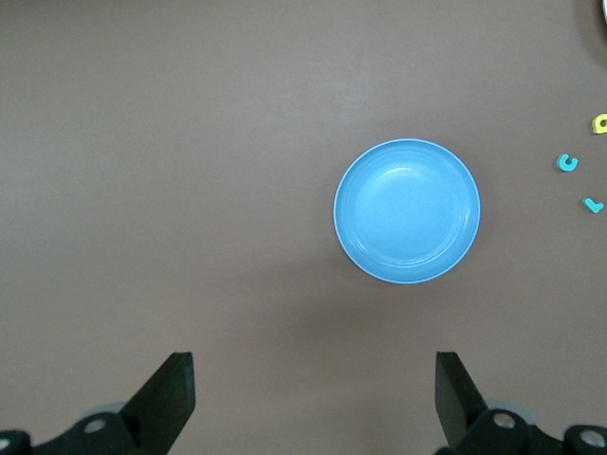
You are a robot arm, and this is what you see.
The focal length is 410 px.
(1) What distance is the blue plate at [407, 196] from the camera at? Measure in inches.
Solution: About 22.4 in from the camera.
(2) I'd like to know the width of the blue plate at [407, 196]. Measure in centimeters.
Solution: Best guess: 19.6 cm.
